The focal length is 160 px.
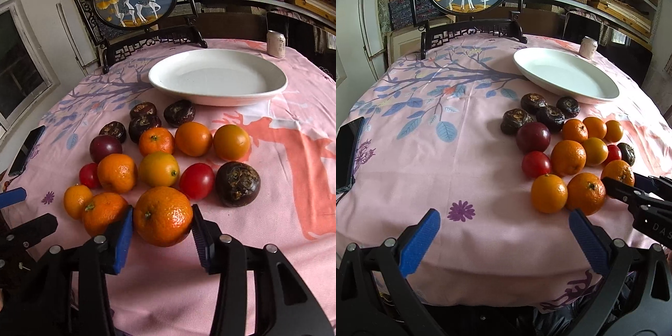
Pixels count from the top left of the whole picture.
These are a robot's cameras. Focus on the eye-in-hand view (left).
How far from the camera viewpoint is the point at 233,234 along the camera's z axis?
0.11 meters

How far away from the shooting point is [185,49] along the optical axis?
429 millimetres

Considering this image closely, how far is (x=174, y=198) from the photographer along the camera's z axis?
0.333 ft

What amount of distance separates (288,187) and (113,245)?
0.508 ft

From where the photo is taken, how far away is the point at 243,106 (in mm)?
198

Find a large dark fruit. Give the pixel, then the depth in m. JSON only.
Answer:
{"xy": [238, 184], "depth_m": 0.117}

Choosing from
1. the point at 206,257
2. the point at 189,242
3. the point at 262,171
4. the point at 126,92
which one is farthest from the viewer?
the point at 126,92

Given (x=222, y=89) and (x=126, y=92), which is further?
(x=126, y=92)

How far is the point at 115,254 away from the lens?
6.6cm

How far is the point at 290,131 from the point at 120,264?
8.75 inches

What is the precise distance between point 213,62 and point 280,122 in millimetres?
226

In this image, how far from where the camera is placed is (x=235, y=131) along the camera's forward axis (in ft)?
0.45

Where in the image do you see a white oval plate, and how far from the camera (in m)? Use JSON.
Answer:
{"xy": [217, 77], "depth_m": 0.253}

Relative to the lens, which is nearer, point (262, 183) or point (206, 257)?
point (206, 257)

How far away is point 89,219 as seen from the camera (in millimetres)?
106

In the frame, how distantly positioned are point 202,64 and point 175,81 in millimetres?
99

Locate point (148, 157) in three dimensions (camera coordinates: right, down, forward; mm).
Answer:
(-18, -10, 141)

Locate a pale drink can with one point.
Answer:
(276, 43)

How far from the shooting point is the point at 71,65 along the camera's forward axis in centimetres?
102.4

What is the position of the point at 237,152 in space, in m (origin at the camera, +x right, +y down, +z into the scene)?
(0.064, -0.015, 0.137)

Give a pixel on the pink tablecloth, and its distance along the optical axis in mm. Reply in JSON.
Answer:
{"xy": [282, 232], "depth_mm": 101}
